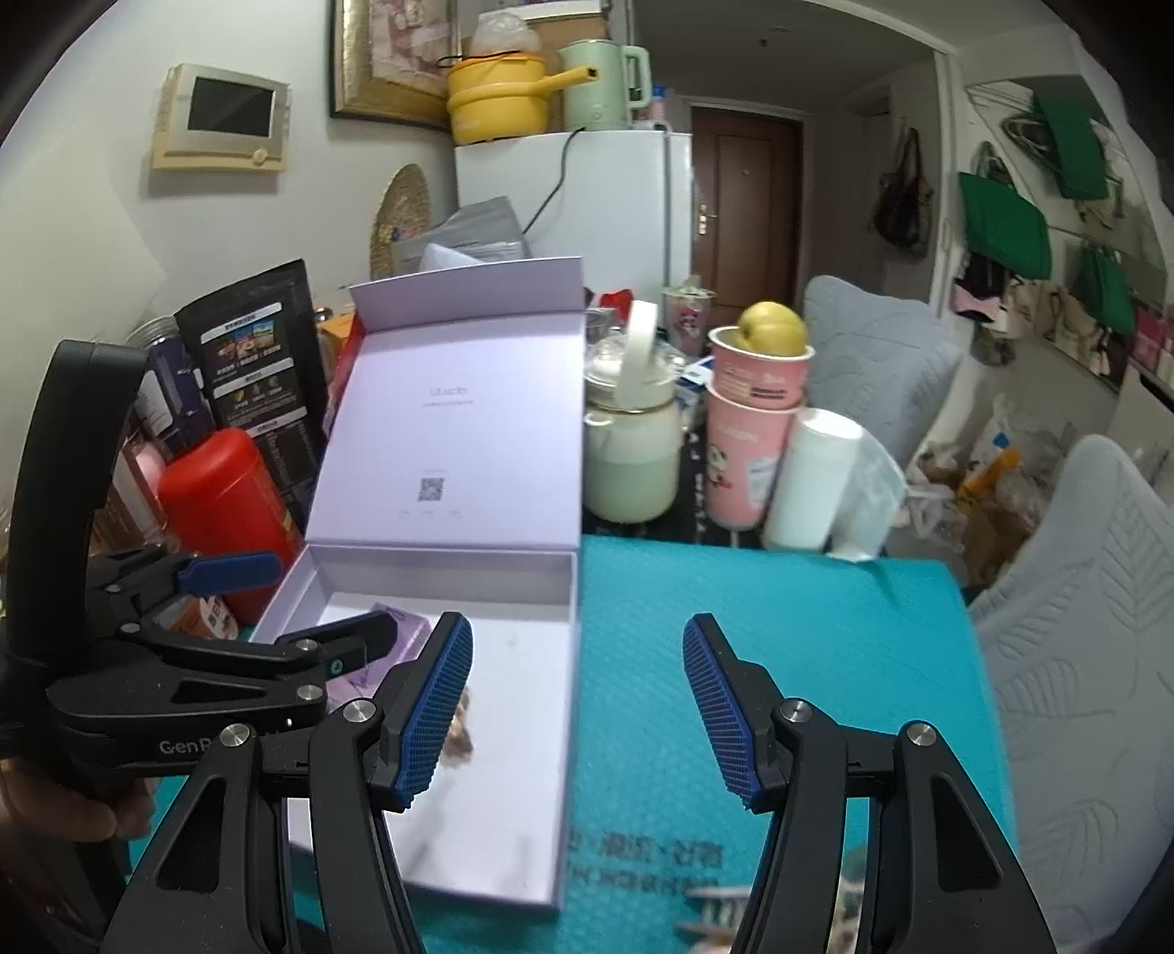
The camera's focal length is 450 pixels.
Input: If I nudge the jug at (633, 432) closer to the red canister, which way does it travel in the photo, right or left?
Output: left
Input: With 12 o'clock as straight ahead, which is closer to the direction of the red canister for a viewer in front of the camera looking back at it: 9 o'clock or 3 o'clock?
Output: 3 o'clock
